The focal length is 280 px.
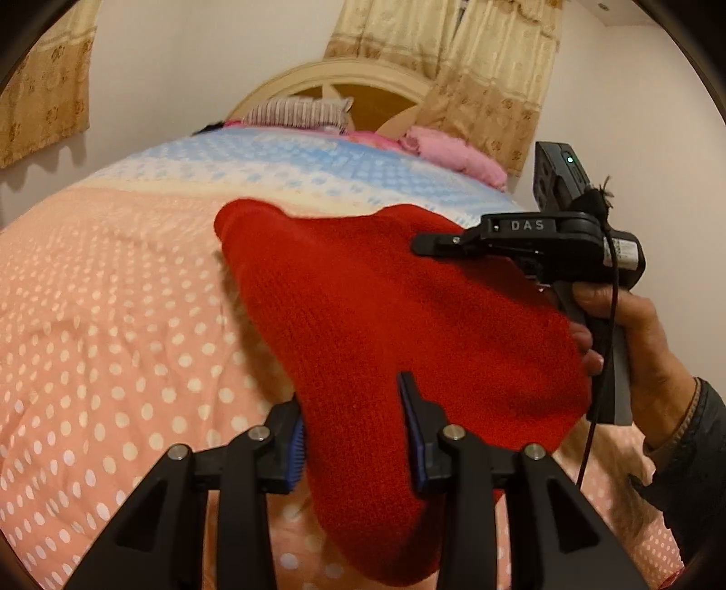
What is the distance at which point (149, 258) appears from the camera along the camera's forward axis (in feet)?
0.719

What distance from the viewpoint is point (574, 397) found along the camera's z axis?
0.121 metres

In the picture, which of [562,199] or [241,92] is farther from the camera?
[241,92]

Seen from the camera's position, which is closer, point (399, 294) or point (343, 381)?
point (343, 381)

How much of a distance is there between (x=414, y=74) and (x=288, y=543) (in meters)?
1.982

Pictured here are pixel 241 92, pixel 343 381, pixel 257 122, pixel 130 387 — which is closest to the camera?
pixel 343 381

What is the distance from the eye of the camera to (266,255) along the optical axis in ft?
0.489

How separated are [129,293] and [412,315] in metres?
0.224

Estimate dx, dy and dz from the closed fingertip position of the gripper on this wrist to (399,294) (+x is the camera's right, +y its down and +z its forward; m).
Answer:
(0.027, -0.044, 0.035)

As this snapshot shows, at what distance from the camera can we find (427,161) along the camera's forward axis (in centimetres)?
116.9

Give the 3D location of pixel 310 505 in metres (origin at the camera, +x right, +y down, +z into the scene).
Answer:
(-0.022, 0.097, 0.112)

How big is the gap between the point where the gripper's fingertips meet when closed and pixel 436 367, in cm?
4.5

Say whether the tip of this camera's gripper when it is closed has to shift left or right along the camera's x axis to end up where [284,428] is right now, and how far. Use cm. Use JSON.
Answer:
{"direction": "left", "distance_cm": 2.2}

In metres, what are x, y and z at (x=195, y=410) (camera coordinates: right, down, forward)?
(-0.090, 0.057, 0.131)

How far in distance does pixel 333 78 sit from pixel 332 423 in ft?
6.276

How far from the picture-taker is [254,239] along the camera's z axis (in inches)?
6.57

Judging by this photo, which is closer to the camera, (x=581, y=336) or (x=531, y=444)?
(x=531, y=444)

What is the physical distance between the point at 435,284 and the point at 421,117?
5.708 feet

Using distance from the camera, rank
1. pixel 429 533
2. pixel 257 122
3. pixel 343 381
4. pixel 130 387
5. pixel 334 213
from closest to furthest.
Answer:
pixel 429 533, pixel 343 381, pixel 130 387, pixel 334 213, pixel 257 122

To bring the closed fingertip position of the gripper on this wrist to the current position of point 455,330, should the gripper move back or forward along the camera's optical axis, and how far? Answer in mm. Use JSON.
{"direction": "forward", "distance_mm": 23}

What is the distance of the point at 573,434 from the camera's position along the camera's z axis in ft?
0.557

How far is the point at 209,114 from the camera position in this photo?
4.669 feet

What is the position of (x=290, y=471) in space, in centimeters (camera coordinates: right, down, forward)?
(-1.8, 4.5, 6.7)

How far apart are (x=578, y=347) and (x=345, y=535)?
168 mm

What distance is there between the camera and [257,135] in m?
0.930

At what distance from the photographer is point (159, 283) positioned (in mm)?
197
